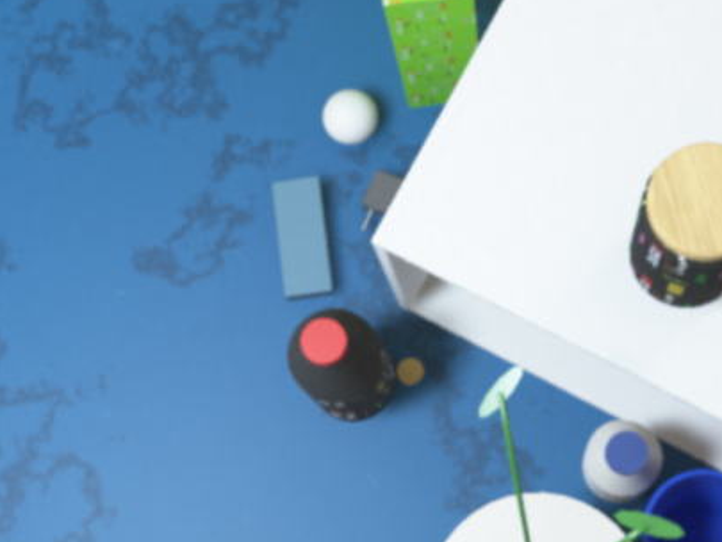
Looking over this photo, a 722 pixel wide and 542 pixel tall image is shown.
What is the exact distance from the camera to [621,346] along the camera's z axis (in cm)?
99.3

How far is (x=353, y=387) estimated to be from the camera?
1096mm

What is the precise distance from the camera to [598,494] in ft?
3.886

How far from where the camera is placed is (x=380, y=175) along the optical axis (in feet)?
4.088

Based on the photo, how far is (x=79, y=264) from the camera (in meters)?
1.276

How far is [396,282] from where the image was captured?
1.135 m

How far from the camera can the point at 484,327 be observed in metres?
1.221

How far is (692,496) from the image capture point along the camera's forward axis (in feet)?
3.795
